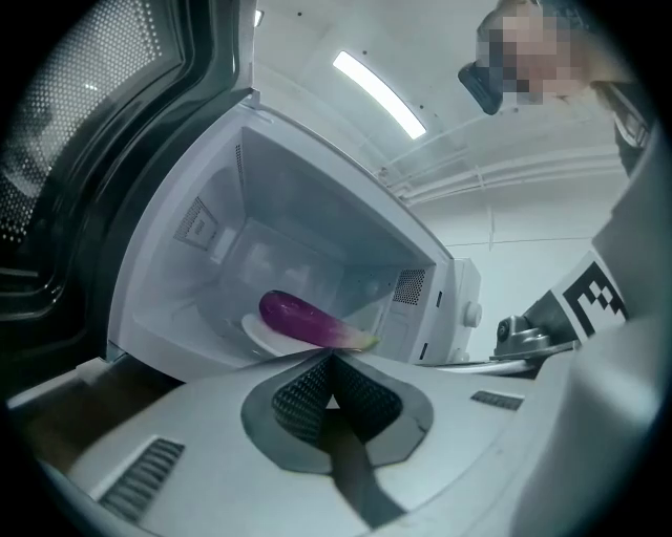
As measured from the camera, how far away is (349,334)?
0.18 m

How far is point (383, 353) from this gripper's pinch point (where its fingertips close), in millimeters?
141

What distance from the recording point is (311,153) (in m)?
0.12

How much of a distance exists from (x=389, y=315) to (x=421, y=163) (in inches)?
117.06

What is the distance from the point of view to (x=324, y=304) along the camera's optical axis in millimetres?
409

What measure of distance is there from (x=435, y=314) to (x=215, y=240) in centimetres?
39.1

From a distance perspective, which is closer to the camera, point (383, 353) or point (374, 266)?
point (383, 353)

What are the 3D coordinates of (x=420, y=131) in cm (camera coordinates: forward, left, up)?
(126.0, -89.2, 147.0)

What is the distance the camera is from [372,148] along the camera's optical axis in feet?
7.29

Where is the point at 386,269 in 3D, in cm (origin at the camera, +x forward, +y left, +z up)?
(28.7, -9.3, 0.0)

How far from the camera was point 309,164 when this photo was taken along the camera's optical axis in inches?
4.89

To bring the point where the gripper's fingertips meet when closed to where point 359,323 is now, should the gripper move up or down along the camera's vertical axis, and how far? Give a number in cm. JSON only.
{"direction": "down", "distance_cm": 4.9}

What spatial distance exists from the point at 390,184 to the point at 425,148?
0.89 m

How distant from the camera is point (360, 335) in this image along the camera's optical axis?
0.602ft

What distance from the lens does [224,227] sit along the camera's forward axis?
25.6 cm

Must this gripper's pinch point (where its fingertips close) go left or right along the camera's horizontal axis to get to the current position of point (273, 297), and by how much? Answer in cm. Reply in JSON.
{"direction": "left", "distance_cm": 7.6}

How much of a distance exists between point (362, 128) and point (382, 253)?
9.199 ft

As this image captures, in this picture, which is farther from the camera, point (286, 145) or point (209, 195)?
point (209, 195)

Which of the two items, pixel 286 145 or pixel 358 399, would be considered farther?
pixel 286 145

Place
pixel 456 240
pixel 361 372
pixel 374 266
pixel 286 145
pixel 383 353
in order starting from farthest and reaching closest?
pixel 456 240 → pixel 374 266 → pixel 383 353 → pixel 286 145 → pixel 361 372

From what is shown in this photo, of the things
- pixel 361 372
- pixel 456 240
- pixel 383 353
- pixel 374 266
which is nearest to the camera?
pixel 361 372

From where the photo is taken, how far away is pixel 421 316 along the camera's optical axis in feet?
0.64

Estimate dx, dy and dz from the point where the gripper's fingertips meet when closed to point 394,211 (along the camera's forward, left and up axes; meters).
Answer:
(0.057, -0.056, 0.118)

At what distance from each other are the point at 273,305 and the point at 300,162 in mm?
144

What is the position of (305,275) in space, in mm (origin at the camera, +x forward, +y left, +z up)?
(389, 79, -16)

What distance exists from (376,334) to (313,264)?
227mm

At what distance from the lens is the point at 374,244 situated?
23.7 cm
